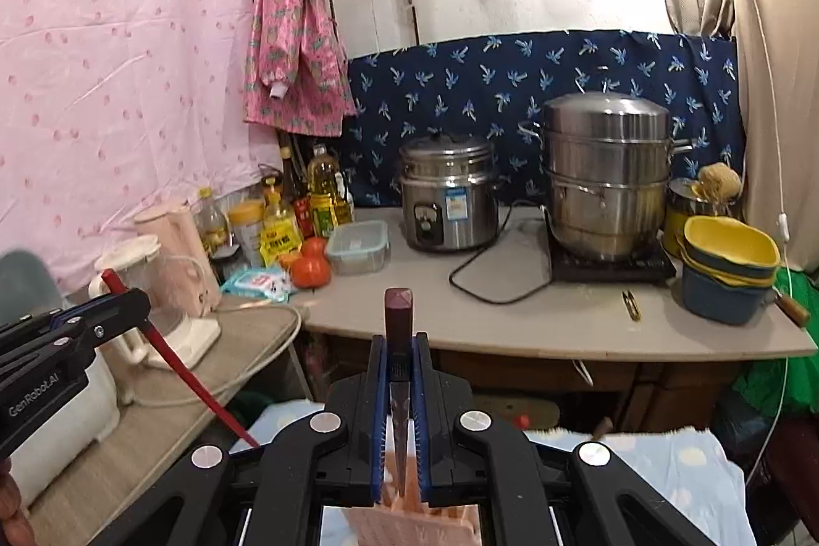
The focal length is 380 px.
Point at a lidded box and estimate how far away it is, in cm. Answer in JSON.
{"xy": [359, 246], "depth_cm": 88.9}
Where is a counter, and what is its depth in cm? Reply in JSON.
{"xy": [553, 327], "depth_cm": 63.0}
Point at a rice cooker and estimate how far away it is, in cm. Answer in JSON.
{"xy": [448, 194], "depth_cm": 85.0}
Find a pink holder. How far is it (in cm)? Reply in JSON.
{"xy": [417, 540], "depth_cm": 27.9}
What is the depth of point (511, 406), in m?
1.006
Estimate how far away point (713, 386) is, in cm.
61.7
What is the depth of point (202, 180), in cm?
93.0
